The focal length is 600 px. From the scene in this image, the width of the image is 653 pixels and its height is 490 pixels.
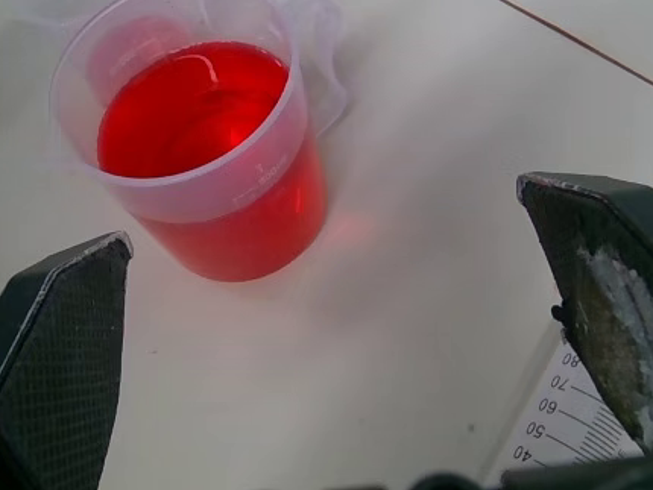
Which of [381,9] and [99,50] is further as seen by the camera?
[381,9]

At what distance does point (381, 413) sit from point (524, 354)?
56mm

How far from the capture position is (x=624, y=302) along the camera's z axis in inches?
3.00

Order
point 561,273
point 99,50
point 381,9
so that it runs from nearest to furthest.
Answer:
point 561,273, point 99,50, point 381,9

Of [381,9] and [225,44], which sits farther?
[381,9]

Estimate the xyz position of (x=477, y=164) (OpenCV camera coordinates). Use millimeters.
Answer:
(64, -35, 261)

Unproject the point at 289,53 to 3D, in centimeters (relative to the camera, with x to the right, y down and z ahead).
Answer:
(-1.2, -6.4, 19.7)

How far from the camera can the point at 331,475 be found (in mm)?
218

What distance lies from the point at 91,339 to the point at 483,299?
18.3 centimetres

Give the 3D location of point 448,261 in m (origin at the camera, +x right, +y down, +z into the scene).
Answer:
(0.048, 0.006, 0.246)

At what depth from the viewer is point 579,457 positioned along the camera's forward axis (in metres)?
0.210

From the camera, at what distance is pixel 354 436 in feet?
0.732

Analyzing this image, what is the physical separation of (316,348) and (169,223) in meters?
0.077

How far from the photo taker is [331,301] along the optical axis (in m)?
0.244

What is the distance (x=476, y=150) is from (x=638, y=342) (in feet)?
0.650

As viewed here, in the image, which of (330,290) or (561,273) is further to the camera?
(330,290)

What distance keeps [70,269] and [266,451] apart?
16.3 cm

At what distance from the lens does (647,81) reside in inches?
10.67

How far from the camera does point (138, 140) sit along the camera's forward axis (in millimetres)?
217

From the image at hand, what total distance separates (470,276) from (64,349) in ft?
0.629

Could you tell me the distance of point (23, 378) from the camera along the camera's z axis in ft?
0.208

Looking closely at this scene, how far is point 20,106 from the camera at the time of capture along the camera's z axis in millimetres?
311

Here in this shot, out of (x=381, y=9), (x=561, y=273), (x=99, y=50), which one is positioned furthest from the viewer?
(x=381, y=9)
